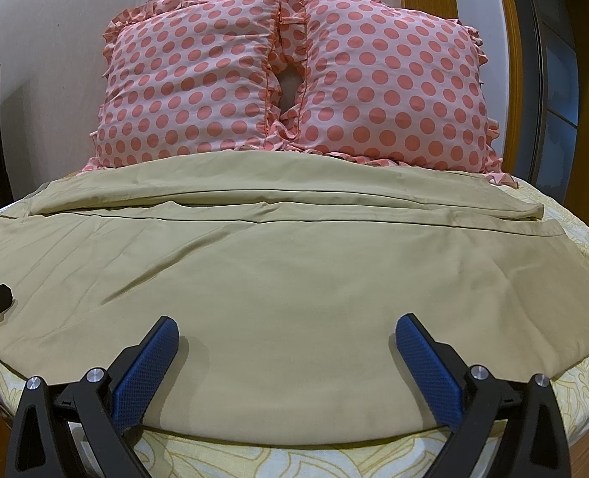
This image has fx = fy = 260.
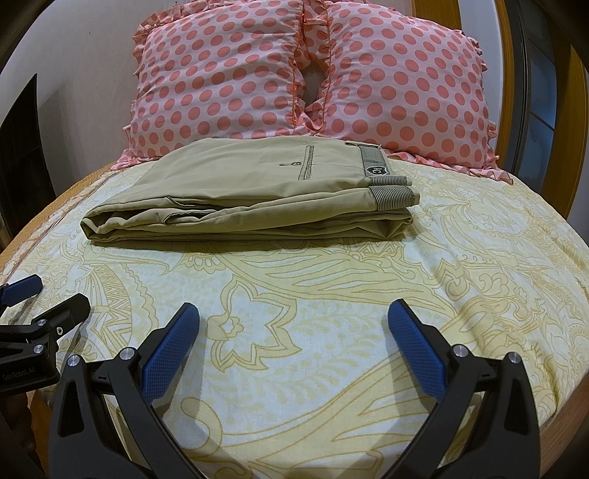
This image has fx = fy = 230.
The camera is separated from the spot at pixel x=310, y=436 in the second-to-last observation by 7.1 cm.
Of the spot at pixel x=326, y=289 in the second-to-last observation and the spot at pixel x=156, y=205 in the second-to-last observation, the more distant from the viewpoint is the spot at pixel x=156, y=205 in the second-to-last observation.
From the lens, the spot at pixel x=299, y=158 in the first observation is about 28.8 cm away.
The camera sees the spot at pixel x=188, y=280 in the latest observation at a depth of 13.6 cm.
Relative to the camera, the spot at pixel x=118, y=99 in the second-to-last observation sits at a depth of 41.3 cm.
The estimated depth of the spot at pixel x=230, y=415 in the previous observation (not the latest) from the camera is 7.7 cm.
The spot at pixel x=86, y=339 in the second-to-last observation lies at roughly 9.6 cm from the camera.
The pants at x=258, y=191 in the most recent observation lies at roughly 16.0 cm from the camera.
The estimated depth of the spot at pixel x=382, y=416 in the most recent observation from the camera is 7.0 cm.
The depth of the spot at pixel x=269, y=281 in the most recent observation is 13.7 cm.
